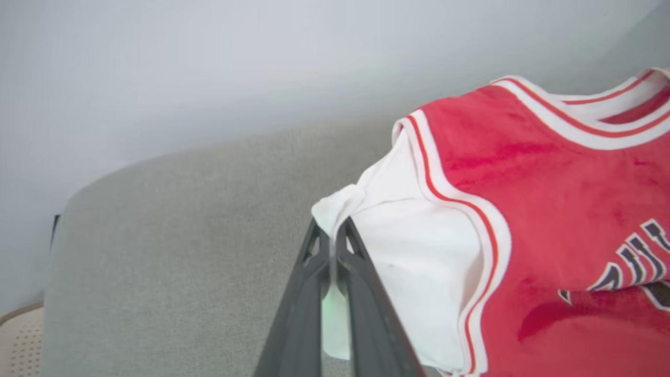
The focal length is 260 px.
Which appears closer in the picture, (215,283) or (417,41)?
(215,283)

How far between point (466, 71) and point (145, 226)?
52.3 centimetres

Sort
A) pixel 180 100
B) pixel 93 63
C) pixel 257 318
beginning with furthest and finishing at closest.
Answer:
pixel 180 100 > pixel 93 63 > pixel 257 318

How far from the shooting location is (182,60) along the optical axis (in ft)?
1.089

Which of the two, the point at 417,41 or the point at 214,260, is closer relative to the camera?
the point at 214,260

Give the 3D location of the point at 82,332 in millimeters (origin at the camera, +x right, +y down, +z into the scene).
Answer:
(-251, 152, 242)

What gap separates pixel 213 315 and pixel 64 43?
14.10 inches

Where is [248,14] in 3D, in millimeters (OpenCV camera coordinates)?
(-97, -192, 291)

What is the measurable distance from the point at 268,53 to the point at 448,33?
253 millimetres

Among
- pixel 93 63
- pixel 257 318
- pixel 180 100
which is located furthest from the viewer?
pixel 180 100

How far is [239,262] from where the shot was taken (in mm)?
264

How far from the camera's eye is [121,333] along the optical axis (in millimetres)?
241

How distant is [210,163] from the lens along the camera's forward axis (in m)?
0.319

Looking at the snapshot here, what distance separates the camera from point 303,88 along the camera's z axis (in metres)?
0.412

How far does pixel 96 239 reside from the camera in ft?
0.922

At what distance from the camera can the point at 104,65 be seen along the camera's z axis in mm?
317

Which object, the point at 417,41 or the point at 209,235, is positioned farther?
the point at 417,41

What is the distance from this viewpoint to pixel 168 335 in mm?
239

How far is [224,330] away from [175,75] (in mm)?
329

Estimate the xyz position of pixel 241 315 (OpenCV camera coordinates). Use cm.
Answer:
(-8.8, 12.9, 24.4)

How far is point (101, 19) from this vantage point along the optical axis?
0.879 feet

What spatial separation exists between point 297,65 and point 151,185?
24.9cm

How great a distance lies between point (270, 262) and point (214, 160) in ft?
0.492
